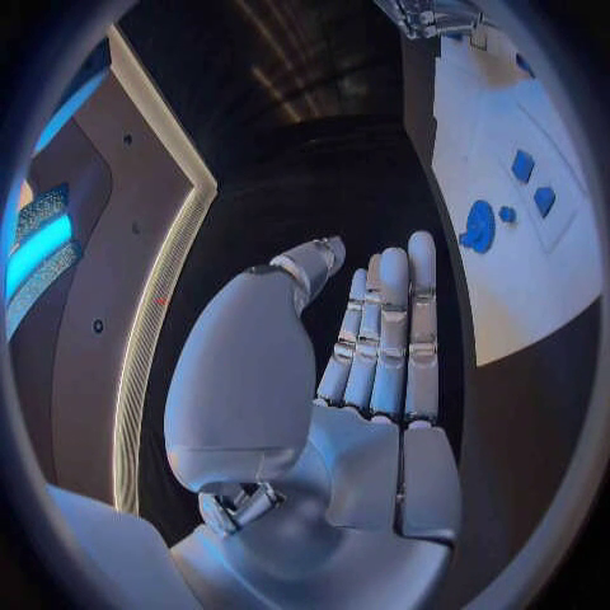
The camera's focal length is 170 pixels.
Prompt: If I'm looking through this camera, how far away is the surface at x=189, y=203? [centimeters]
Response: Roughly 139.1cm from the viewpoint.

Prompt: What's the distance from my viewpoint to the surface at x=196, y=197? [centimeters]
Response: I'd say 145.4cm.

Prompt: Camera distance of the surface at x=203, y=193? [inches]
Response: It's roughly 60.5in from the lens.

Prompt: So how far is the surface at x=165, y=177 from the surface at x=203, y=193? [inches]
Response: My estimate is 18.5in.

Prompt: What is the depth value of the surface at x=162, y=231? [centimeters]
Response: It's 116.5cm away.

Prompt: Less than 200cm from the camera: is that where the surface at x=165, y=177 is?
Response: yes

